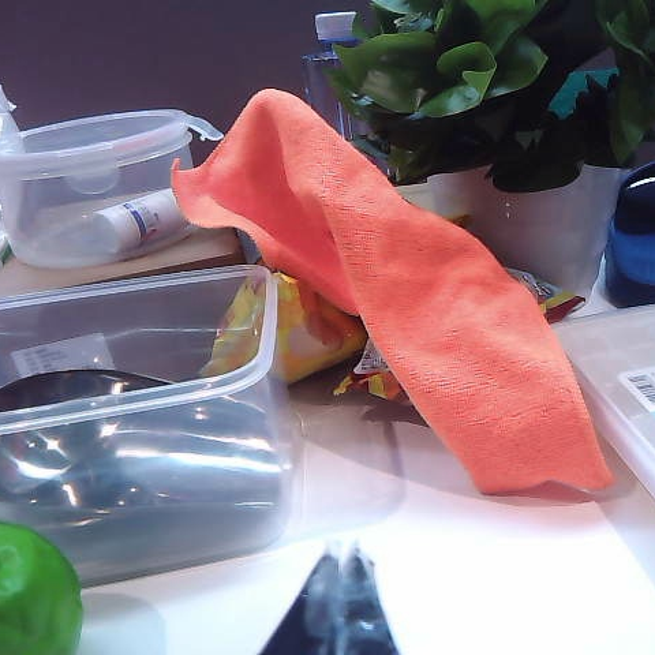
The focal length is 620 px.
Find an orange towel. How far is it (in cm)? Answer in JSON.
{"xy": [464, 337], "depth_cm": 32.9}
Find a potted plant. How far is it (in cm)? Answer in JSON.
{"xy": [461, 85], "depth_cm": 33.8}
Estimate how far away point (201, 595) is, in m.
0.29
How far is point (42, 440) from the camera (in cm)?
27.0
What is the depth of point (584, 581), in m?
0.28
